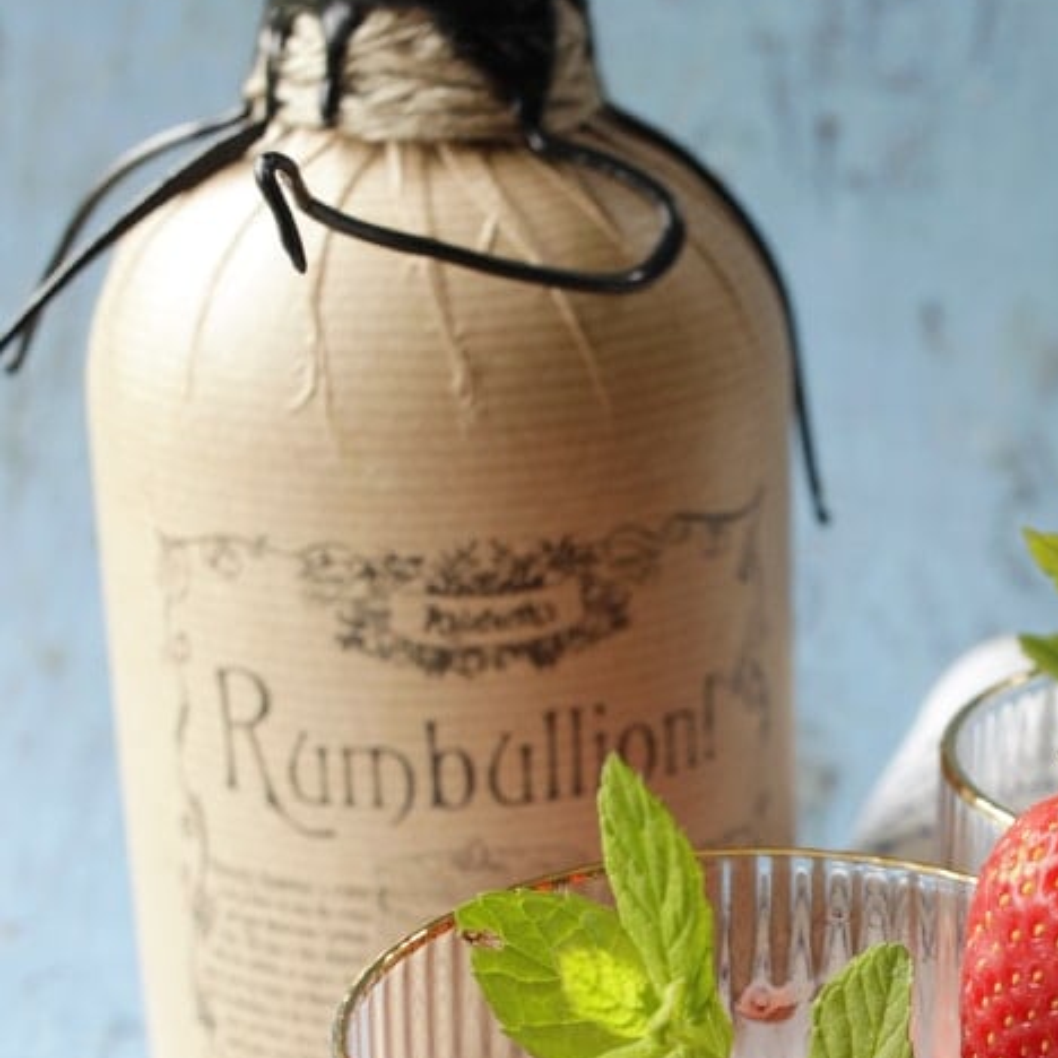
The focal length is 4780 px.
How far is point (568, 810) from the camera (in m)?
0.606
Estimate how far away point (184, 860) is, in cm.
62.0
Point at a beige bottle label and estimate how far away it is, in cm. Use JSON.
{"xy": [405, 781], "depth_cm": 59.9}
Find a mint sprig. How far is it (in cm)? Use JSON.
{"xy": [681, 1047], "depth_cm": 46.7}
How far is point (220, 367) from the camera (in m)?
0.582
